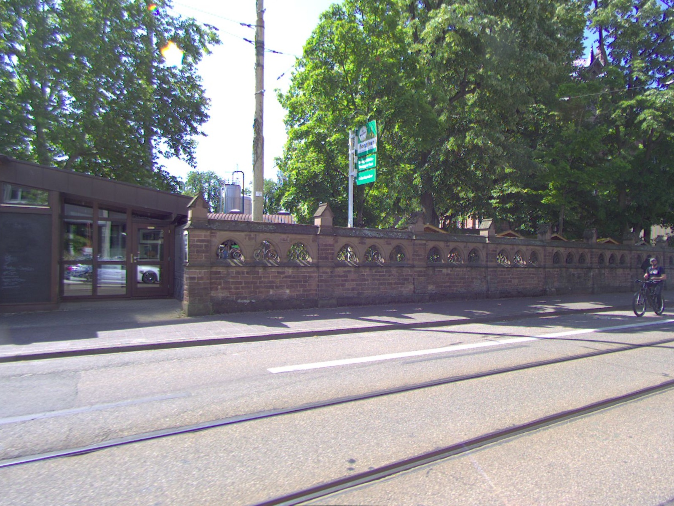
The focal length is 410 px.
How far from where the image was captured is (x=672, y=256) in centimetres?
2372

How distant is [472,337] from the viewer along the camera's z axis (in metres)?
8.20

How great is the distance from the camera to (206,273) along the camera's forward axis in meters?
10.1

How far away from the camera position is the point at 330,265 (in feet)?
39.1

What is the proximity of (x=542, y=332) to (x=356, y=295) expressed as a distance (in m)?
5.22

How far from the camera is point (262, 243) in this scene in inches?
437

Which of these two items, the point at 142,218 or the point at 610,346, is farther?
the point at 142,218

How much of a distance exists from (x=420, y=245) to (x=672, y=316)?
24.2ft

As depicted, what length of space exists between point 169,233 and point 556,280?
1536cm

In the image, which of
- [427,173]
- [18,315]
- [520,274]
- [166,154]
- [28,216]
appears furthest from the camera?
[166,154]

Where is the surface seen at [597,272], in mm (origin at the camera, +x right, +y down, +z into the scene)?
(12269, 865, 19490)

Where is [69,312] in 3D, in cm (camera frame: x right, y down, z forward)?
(-600, 127, 928)

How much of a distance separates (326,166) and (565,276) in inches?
459

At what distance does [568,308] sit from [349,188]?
8.16 meters

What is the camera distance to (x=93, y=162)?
2508 centimetres

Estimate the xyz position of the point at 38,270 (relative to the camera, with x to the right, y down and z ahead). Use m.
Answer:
(-6.94, 0.38, 9.64)

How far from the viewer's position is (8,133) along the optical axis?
674 inches

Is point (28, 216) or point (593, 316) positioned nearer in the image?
point (28, 216)

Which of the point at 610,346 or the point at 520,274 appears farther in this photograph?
the point at 520,274

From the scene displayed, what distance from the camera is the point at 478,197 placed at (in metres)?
20.8

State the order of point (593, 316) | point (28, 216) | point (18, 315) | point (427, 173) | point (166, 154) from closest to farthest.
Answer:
point (18, 315) < point (28, 216) < point (593, 316) < point (427, 173) < point (166, 154)

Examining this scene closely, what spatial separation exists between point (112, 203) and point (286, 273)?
5158 mm

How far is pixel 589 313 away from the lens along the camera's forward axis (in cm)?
1260
